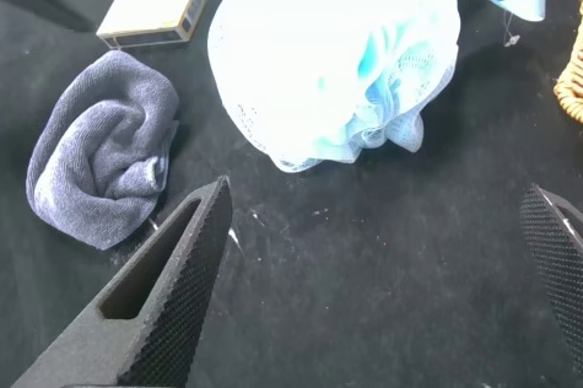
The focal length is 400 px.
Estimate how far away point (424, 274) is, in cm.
20.6
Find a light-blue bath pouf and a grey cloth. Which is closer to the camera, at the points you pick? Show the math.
Light-blue bath pouf: at (338, 64), depth ≈ 18.6 cm
Grey cloth: at (102, 145), depth ≈ 26.9 cm
Compare the depths: 18.6 < 26.9
Closer to the camera: light-blue bath pouf
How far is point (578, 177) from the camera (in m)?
0.205
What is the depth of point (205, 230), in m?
0.106
